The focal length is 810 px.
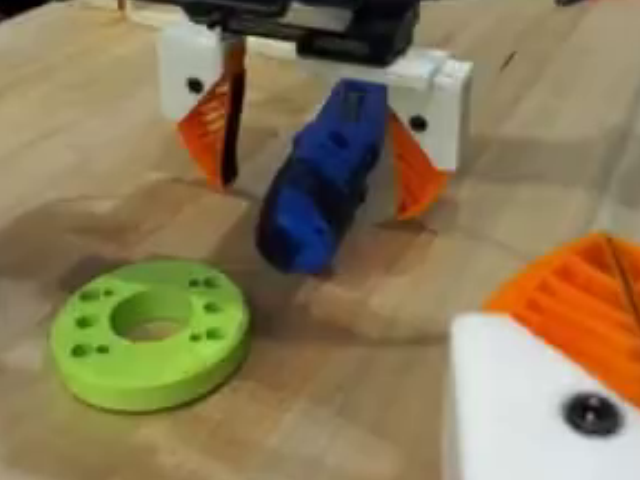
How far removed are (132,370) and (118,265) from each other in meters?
0.105

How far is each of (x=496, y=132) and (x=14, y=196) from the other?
322 mm

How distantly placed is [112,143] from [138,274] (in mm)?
175

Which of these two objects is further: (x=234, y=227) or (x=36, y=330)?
(x=234, y=227)

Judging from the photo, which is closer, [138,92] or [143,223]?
[143,223]

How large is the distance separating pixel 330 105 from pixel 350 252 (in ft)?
0.373

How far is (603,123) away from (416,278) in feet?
0.793

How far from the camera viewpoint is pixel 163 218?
0.491m

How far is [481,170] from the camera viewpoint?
20.98 inches

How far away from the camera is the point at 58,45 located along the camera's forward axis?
700 millimetres

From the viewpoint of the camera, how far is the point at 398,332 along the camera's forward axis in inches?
16.07

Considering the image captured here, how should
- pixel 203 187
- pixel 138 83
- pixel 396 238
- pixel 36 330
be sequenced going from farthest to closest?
pixel 138 83 > pixel 203 187 > pixel 396 238 > pixel 36 330

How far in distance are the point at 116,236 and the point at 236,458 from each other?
17.8cm

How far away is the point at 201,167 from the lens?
19.27 inches

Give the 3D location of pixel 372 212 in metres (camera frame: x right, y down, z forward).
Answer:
(0.032, -0.017, 0.493)

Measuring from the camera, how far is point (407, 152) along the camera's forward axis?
0.441 metres

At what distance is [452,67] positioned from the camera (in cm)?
41.6

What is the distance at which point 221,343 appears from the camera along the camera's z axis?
375 millimetres

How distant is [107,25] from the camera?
2.403ft

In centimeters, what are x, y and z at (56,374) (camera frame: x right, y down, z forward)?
(-11.9, 6.1, 39.0)

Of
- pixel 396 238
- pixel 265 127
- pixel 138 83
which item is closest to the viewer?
pixel 396 238

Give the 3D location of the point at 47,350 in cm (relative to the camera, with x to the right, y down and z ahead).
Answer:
(-12.7, 5.2, 40.4)
